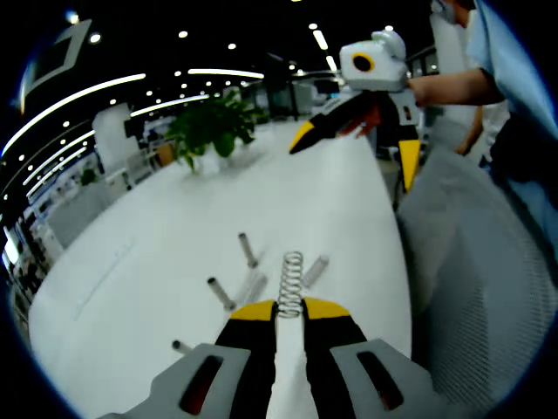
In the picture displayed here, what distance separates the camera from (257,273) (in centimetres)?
25.2

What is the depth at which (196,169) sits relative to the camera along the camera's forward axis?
651mm

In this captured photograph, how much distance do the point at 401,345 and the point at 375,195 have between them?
1.014ft

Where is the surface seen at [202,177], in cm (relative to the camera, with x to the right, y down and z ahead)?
(-30.9, -13.6, 64.0)

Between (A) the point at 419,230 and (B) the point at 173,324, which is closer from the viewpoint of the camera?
(B) the point at 173,324

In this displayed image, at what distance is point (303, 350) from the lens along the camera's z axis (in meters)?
0.153

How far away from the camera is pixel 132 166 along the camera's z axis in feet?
6.799

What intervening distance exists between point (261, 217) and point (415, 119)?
12.20 inches

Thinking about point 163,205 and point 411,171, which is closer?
point 411,171

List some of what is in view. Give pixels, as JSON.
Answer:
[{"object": "spring", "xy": [291, 285]}]

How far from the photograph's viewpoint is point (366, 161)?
21.67 inches

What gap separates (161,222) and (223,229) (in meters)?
0.216

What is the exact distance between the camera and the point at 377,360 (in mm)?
45

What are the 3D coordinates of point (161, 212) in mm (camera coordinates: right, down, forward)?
(-365, -4, 463)

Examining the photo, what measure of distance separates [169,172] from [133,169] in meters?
2.145

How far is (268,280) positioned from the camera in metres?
0.239

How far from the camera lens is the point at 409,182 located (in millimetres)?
131
